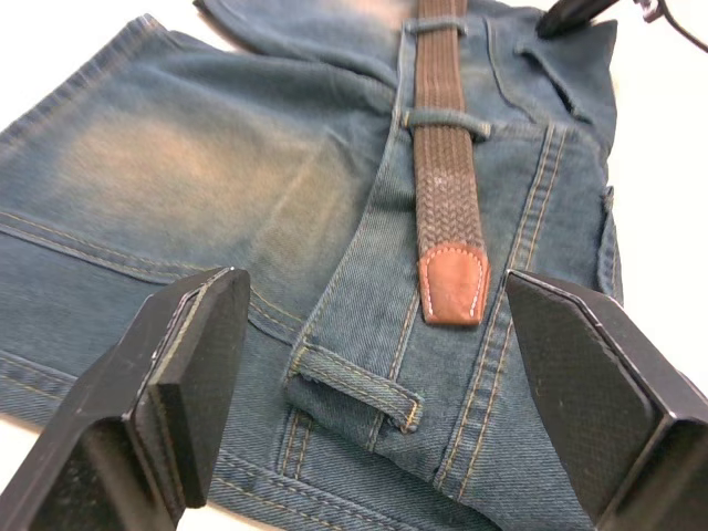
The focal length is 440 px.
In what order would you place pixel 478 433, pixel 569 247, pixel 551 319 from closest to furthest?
pixel 551 319 < pixel 478 433 < pixel 569 247

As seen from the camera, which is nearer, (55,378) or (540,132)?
(55,378)

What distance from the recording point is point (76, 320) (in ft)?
0.561

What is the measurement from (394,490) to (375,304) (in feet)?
0.221

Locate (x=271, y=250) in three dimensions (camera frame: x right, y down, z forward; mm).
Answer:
(-36, -6, 196)

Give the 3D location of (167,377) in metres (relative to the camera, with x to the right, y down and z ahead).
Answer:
(-0.025, 0.015, 0.058)

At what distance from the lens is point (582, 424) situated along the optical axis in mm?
69

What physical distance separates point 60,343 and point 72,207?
0.067 meters

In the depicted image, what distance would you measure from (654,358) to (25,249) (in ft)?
0.719

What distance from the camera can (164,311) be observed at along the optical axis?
0.227ft

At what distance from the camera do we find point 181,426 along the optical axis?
60 mm

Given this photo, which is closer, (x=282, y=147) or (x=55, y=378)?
(x=55, y=378)

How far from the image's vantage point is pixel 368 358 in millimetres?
158

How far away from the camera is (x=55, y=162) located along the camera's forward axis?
0.210 m

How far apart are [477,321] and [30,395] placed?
0.167 meters

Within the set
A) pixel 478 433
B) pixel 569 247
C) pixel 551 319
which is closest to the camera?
pixel 551 319

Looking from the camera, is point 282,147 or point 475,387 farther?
point 282,147

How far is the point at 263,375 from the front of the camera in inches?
6.69

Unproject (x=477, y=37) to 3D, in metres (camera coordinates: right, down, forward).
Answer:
(0.088, -0.160, 0.303)

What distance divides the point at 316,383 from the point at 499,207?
0.406ft

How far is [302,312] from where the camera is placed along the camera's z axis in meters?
0.187

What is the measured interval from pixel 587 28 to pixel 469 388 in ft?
0.931

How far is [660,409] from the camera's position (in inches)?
2.17
